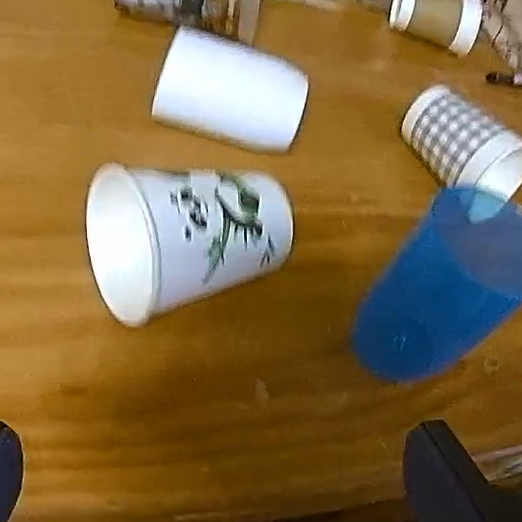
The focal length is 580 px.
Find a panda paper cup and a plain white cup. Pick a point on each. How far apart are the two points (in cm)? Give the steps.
Panda paper cup: at (186, 238), depth ~ 24.5 cm
Plain white cup: at (229, 92), depth ~ 33.5 cm
Offset across the image ~ 9.7 cm
Depth offset = 33.5 - 24.5 = 9.0 cm
Total distance = sqrt(offset across the image**2 + depth offset**2) = sqrt(9.7**2 + 9.0**2) = 13.2 cm
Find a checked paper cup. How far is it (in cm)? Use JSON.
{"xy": [465, 139], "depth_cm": 36.9}
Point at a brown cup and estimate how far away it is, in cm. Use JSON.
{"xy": [437, 16], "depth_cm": 50.5}
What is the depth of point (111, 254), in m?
0.27
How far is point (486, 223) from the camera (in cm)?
23.7
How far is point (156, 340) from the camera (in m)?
0.28
